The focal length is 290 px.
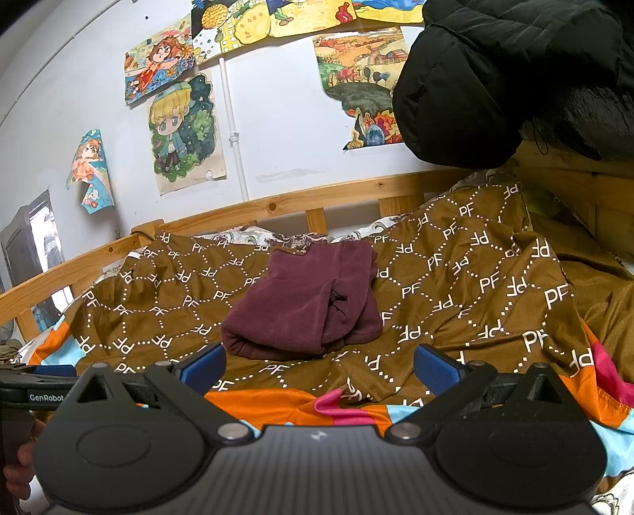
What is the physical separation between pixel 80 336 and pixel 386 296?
506 millimetres

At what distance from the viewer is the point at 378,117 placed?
0.69 m

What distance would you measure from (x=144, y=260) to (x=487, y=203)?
67.5 cm

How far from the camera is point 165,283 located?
538mm

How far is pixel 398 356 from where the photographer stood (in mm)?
331

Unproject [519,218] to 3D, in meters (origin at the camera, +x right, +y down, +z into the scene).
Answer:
(0.319, -0.089, 0.387)

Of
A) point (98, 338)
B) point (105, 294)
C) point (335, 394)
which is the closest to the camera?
point (335, 394)

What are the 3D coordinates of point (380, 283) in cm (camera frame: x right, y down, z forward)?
(10.0, 1.4, 47.9)

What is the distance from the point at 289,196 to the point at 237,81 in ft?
1.30

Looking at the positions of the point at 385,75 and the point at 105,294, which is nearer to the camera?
the point at 105,294

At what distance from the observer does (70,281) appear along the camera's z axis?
20.16 inches

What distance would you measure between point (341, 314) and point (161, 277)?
1.281ft

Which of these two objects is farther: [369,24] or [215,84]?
[215,84]

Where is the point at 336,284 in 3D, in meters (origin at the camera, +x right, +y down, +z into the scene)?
(0.022, 0.013, 0.391)

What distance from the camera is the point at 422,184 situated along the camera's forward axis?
675 mm

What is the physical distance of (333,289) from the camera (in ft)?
1.28

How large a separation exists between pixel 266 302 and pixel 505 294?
0.33m

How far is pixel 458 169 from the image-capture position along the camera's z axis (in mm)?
650

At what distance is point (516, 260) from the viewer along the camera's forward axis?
0.33 metres

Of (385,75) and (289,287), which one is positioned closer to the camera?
(289,287)

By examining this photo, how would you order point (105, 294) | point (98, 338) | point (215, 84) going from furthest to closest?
point (215, 84)
point (105, 294)
point (98, 338)

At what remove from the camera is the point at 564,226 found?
35.2cm

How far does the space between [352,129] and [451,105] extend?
0.38 metres
